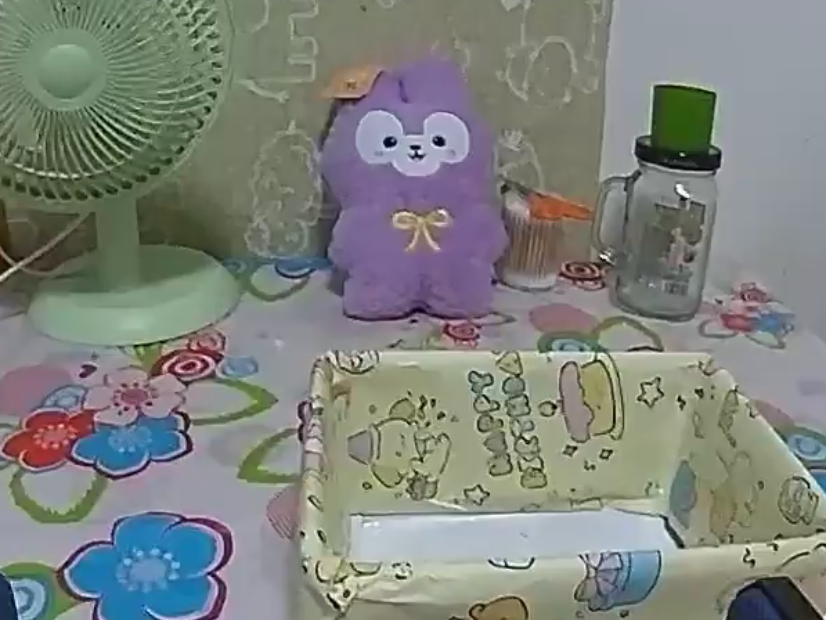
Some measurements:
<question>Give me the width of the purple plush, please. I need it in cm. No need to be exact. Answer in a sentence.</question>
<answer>The purple plush has a width of 13 cm.</answer>
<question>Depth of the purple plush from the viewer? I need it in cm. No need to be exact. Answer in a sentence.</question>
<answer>The camera is separated from the purple plush by 65 cm.</answer>
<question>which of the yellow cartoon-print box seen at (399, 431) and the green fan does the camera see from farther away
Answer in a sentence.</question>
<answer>Measured from the camera, the farther of the yellow cartoon-print box seen at (399, 431) and the green fan is the green fan.</answer>
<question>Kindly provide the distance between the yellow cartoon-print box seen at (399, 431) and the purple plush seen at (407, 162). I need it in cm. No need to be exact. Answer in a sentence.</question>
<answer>Between the yellow cartoon-print box seen at (399, 431) and the purple plush seen at (407, 162), the distance is 31 cm.</answer>
